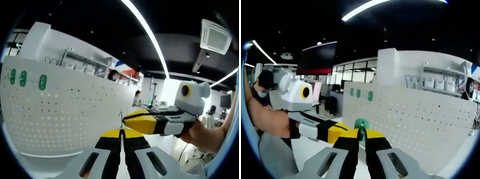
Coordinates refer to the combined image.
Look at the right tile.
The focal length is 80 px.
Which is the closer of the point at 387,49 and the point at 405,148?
the point at 405,148

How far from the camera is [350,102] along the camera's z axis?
0.454m

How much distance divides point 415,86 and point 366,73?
8.570ft

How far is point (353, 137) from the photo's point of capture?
79 millimetres

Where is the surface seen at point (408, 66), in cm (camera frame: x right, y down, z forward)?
(160.8, -89.3, 229.5)

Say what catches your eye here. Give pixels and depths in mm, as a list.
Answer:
- hook assembly (361, 124): 124 mm
- white pegboard (417, 123): 209 mm

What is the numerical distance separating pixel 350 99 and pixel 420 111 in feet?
1.185

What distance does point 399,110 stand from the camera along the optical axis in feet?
0.848

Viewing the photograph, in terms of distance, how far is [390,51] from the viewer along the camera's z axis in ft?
8.085

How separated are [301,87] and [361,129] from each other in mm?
137

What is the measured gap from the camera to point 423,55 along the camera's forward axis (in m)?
1.855

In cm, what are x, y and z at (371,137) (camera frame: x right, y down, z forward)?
(1.1, 5.2, 8.1)

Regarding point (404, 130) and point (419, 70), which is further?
point (419, 70)

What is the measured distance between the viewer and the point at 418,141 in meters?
0.191

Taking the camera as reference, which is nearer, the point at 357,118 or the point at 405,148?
the point at 405,148

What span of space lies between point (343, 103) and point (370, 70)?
372.3 cm

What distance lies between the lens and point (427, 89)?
5.481ft

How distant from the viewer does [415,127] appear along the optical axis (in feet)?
0.697
